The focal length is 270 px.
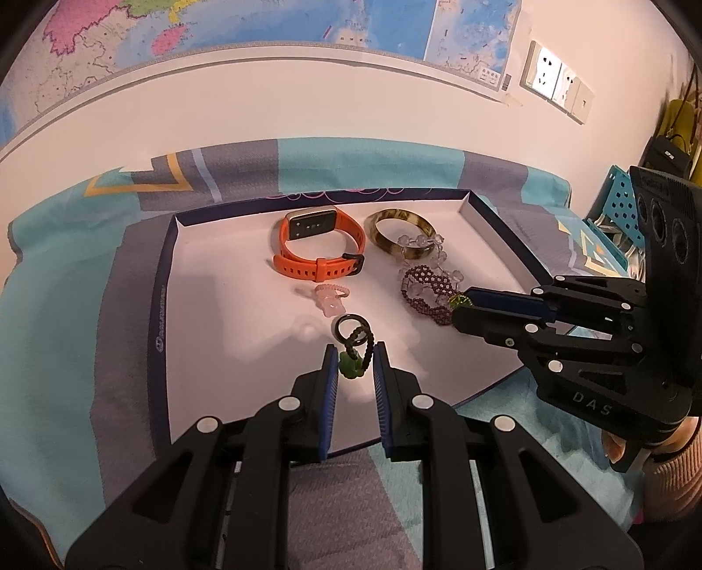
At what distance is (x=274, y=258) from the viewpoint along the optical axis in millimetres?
179

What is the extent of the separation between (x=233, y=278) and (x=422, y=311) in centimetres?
13.6

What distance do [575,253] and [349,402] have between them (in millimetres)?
374

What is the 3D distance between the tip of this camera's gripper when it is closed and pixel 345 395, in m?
0.030

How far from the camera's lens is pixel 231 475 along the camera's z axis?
0.058 meters

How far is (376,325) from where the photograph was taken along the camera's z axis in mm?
174

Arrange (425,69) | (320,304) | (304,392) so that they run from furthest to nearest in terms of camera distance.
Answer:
(425,69) → (320,304) → (304,392)

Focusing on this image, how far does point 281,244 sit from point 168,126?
197 millimetres

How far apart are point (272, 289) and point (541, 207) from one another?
1.454 feet

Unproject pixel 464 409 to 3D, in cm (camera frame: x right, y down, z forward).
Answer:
(6.8, 7.8, 14.3)

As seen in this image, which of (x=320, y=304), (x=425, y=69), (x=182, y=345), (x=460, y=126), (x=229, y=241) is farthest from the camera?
(x=460, y=126)

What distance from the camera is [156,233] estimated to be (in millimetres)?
196

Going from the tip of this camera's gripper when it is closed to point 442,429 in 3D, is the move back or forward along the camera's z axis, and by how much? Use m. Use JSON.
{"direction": "back", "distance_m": 0.065}

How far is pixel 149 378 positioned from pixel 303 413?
0.275 feet

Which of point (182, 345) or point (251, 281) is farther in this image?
point (251, 281)

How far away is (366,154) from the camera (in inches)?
11.31

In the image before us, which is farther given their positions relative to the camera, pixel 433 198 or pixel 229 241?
pixel 433 198

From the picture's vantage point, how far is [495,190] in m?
0.382

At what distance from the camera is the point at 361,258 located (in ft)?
0.619

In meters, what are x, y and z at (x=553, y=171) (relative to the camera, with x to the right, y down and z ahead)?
(0.429, -0.240, 0.424)

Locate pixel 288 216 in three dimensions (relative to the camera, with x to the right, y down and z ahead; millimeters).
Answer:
(-49, -51, 197)

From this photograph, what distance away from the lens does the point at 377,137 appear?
0.964ft

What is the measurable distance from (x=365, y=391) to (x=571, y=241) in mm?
396

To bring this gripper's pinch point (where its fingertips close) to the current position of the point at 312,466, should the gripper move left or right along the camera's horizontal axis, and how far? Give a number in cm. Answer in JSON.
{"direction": "left", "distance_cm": 2.1}

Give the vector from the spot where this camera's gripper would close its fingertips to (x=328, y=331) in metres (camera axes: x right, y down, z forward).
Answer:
(-0.015, -0.005, 0.034)

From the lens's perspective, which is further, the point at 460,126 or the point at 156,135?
the point at 460,126

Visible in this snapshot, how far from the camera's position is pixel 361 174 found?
299 millimetres
